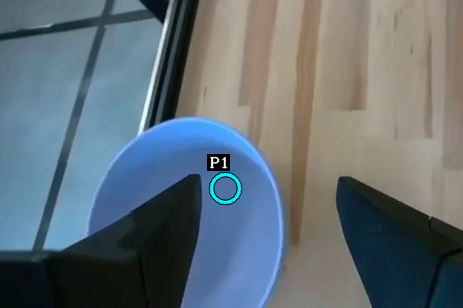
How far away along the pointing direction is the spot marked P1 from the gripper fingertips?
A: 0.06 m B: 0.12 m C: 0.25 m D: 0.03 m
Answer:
B
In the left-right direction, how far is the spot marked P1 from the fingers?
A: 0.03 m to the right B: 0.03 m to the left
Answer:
B
